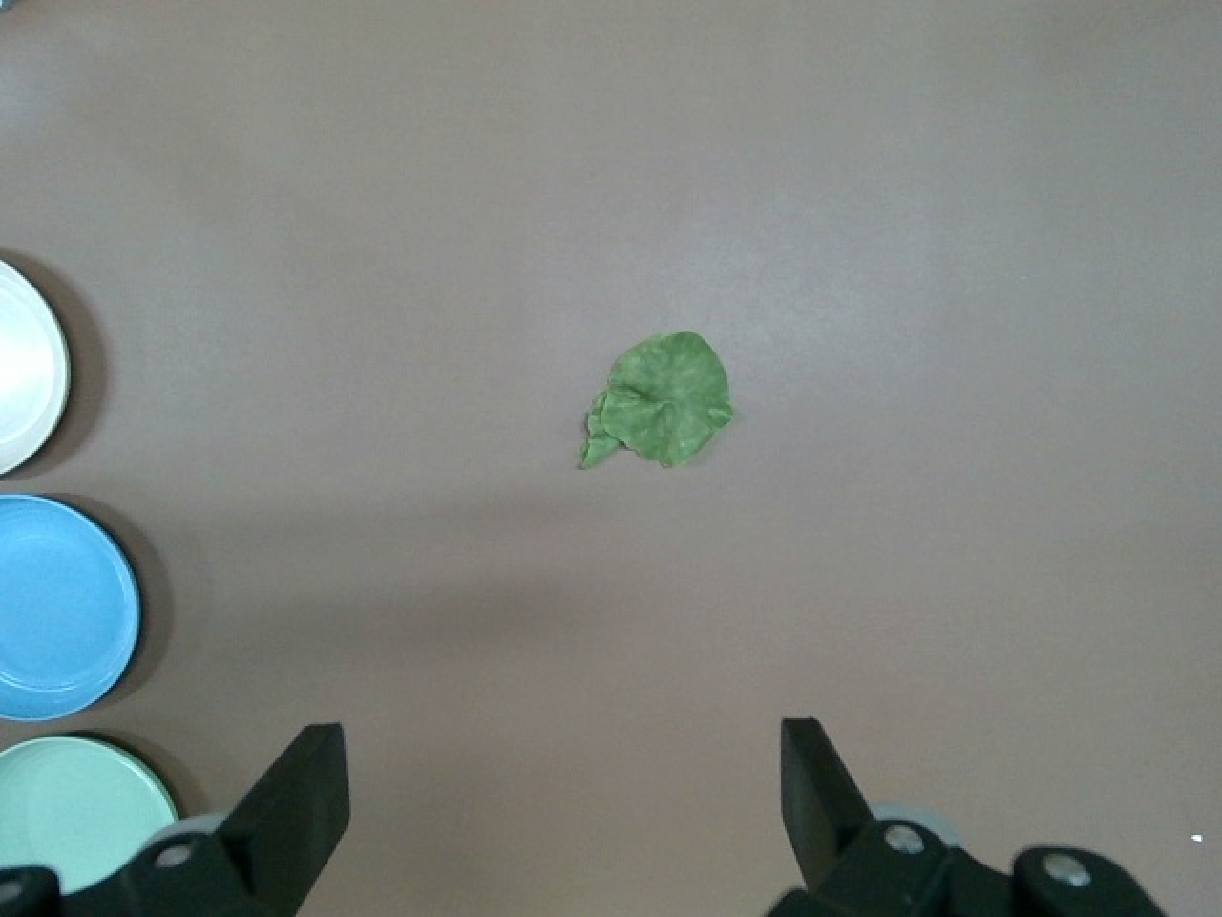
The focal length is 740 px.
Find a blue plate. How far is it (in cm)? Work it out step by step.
Position in the image: (69, 597)
Edge pixels: (69, 507), (69, 713)
Size in pixels = 713 − 507 = 206 px
Physical size ≈ 18.2 cm
Depth = focal length × physical size ÷ size in pixels = 740 × 18.2 ÷ 206 = 65.4 cm
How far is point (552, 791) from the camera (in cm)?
66.0
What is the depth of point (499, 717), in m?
0.65
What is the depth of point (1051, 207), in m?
0.60
